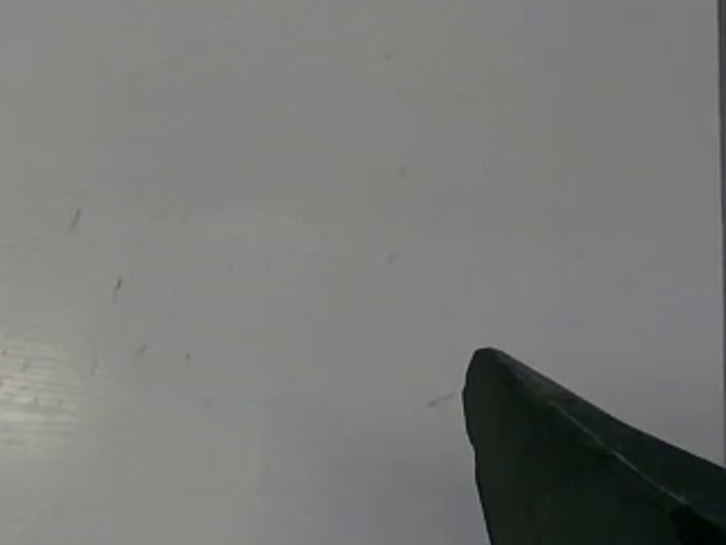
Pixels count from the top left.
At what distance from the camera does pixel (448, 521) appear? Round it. 38 centimetres.
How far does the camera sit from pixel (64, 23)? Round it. 39 centimetres.
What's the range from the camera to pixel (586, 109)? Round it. 42 centimetres.
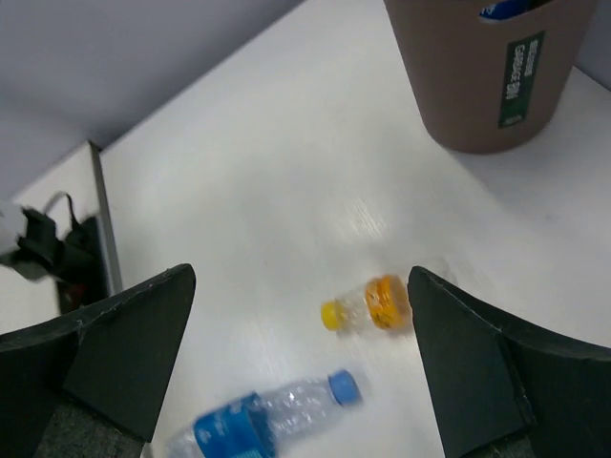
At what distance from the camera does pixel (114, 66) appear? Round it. 69 centimetres.
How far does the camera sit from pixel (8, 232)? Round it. 49 centimetres.
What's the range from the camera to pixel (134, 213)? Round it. 65 centimetres.
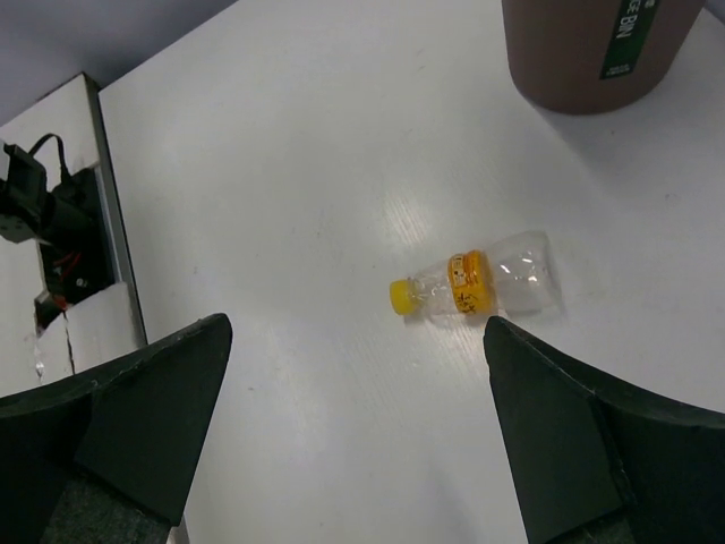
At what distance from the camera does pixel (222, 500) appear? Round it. 43 centimetres.
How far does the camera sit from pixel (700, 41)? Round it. 43 centimetres.
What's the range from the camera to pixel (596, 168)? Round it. 43 centimetres.
